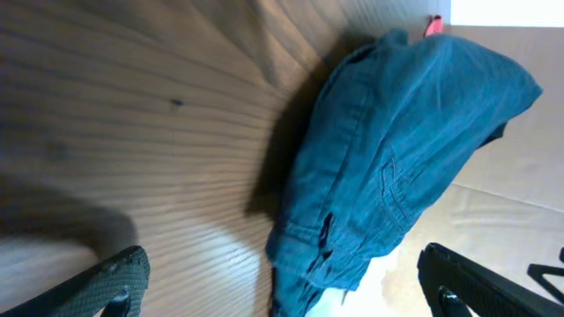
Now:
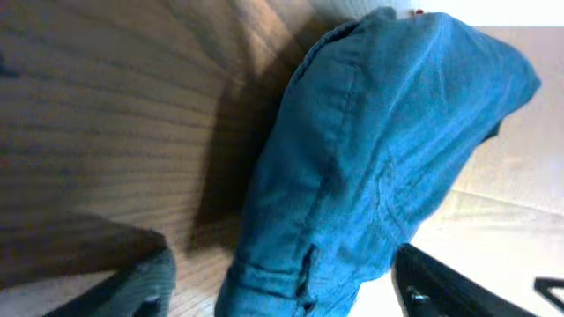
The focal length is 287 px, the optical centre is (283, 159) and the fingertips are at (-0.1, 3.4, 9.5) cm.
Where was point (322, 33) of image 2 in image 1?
[344, 55]
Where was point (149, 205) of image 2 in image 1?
[222, 179]
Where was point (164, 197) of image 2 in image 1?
[232, 174]
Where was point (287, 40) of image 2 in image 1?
[317, 63]
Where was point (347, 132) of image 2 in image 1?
[359, 135]
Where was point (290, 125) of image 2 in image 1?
[319, 129]
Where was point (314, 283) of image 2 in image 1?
[330, 242]
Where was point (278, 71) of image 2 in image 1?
[310, 88]
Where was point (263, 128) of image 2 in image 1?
[301, 130]
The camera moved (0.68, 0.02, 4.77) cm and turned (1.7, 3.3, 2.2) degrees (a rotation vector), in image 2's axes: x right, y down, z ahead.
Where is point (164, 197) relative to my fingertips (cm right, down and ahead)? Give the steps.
Match in image 1: (232, 174)
Lens distortion: small
Without the rotation = (232, 174) rotated by (-1.7, -3.3, -2.2) degrees = (215, 185)
Parallax in x = 215 − 164 = 51 px
Pixels from centre = 215 − 283 = -68 px
Depth = (focal length × move right − pixels from centre × move ahead) ÷ parallax = (287 × 0.68 − (-68) × 4.77) ÷ 51 = (195.16 − (-324.36)) ÷ 51 = 519.52 ÷ 51 = 10.2 cm
Right of the camera = (x − centre x) × depth ÷ focal length = (164 − 283) × 10.2 ÷ 287 = -4.2 cm
Down from the camera = (y − centre y) × depth ÷ focal length = (197 − 159) × 10.2 ÷ 287 = 1.4 cm
From the fingertips = (right, down, depth) − fingertips = (-4.2, 1.4, 10.2) − (-0.1, 3.4, 9.5) = (-4.1, -2.0, 0.7) cm
Is that point where the fingertips would close? maybe
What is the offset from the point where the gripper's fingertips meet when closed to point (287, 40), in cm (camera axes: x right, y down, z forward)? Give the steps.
Match in image 1: (317, 63)
Lens distortion: small
Without the rotation = (317, 63) rotated by (-1.7, -3.3, -2.2) degrees = (297, 72)
Parallax in y = 72 − 40 = 32 px
Pixels from centre = 72 − 159 = -87 px
Depth = (focal length × move down − pixels from centre × move ahead) ÷ parallax = (287 × 0.02 − (-87) × 4.77) ÷ 32 = (5.74 − (-414.99)) ÷ 32 = 420.73 ÷ 32 = 13.1 cm
Right of the camera = (x − centre x) × depth ÷ focal length = (287 − 283) × 13.1 ÷ 287 = 0.2 cm
Down from the camera = (y − centre y) × depth ÷ focal length = (40 − 159) × 13.1 ÷ 287 = -5.4 cm
From the fingertips = (right, down, depth) − fingertips = (0.2, -5.4, 13.1) − (-0.1, 3.4, 9.5) = (0.3, -8.8, 3.6) cm
Is that point where the fingertips would close? no
